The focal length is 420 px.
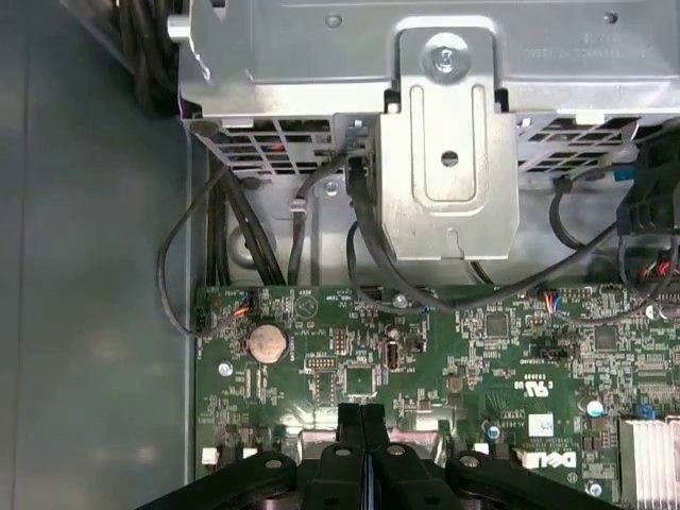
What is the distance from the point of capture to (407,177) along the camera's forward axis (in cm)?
14.8

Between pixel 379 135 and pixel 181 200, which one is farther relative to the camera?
pixel 181 200

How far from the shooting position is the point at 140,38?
139 millimetres

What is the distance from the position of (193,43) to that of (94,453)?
129mm

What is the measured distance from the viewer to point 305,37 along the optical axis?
15.2 centimetres

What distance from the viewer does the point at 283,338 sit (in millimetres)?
221

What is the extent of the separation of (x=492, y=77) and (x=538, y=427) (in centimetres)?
17.8

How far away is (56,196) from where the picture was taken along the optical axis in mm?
117

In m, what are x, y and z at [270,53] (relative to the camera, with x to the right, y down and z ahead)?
(-0.024, -0.075, 0.152)

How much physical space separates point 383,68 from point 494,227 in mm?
70

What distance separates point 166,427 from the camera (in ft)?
0.644

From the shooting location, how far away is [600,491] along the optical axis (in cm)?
21.8

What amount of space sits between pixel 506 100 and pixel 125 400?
7.10 inches

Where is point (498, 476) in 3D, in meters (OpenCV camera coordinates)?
(0.039, 0.052, 0.101)

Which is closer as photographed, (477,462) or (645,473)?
(477,462)

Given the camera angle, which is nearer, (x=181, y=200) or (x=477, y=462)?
(x=477, y=462)

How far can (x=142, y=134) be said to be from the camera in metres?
0.175

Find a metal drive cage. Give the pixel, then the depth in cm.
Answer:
(446, 159), 15.0 cm
